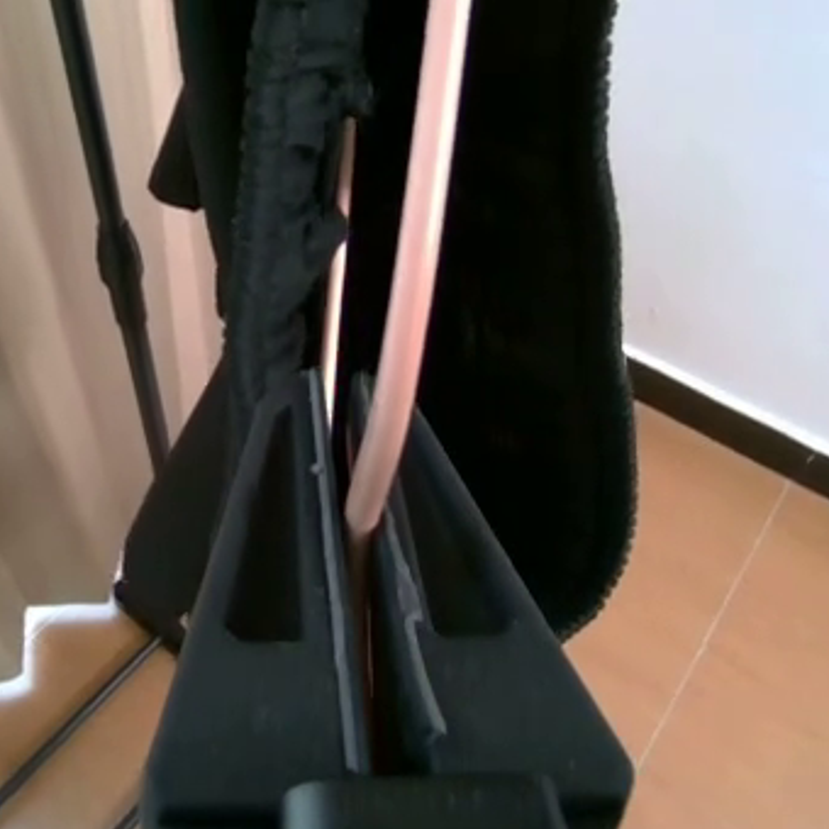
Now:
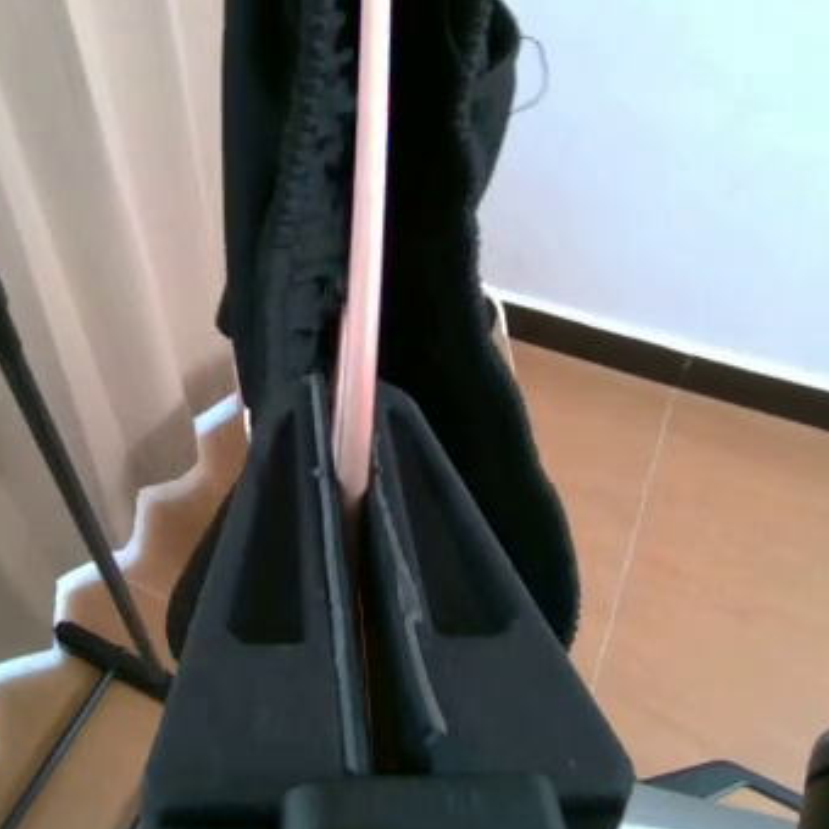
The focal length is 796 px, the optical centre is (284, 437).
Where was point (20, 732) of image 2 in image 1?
[64, 674]
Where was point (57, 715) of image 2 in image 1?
[101, 667]
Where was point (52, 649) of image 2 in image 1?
[108, 604]
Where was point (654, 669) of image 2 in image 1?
[706, 765]
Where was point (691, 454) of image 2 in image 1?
[793, 553]
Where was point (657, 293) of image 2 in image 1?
[793, 379]
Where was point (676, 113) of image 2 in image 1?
out of view
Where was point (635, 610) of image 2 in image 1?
[698, 701]
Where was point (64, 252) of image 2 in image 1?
[202, 228]
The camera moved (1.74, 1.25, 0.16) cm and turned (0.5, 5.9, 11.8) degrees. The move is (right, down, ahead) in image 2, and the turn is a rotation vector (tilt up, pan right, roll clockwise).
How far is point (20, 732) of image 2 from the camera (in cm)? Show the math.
In image 1: (64, 674)
Lens distortion: small
Corrected for the turn = (64, 674) rotated by (-0.5, -5.9, -11.8) degrees = (29, 739)
Shift in x = 29 − 20 = 9 px, too small to triangulate
Depth by eye ≈ 118.9 cm
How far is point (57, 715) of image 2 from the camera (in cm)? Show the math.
In image 1: (101, 667)
Lens distortion: small
Corrected for the turn = (101, 667) rotated by (-0.5, -5.9, -11.8) degrees = (66, 723)
Shift in x = 66 − 57 = 9 px, too small to triangulate
Depth by eye ≈ 119.9 cm
